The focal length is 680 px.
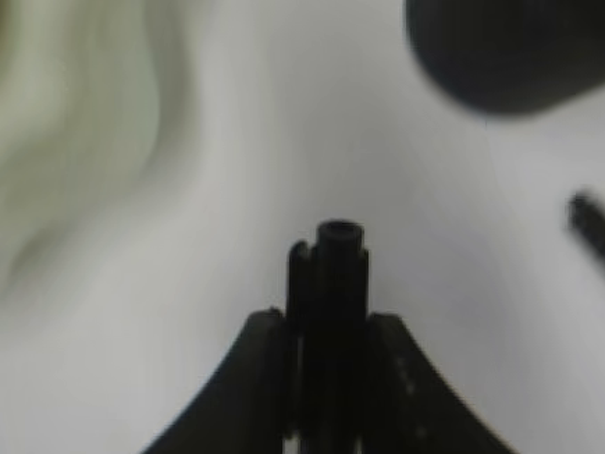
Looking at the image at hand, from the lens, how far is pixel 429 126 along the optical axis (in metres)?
0.24

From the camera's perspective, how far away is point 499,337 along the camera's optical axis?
0.25 meters

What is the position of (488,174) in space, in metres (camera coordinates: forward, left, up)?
(0.245, -0.067, 0.019)

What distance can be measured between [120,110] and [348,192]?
0.09m

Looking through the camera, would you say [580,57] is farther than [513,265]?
No

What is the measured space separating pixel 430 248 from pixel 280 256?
0.05 metres

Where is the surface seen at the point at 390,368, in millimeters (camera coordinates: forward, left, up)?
(98, -12, -20)

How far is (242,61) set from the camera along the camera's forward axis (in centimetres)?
24.1

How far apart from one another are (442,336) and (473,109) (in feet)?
0.27

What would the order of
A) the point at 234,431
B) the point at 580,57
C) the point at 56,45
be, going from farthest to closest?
the point at 56,45 > the point at 580,57 > the point at 234,431

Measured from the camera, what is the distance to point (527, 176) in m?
0.25

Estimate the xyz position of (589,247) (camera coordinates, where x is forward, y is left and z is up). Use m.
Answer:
(0.243, -0.101, -0.007)

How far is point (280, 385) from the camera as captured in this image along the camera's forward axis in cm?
10.2

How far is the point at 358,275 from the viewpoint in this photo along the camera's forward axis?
10.9 cm

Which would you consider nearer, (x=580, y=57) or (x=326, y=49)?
(x=580, y=57)

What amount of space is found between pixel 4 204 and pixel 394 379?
0.18 metres

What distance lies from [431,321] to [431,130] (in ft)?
0.22

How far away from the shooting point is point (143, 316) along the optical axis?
9.61 inches

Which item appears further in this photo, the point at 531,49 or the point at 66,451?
the point at 66,451

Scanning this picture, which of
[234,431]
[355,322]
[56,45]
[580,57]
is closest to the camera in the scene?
[234,431]

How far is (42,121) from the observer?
0.774ft

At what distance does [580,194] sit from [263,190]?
0.11 m

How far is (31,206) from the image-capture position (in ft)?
0.79
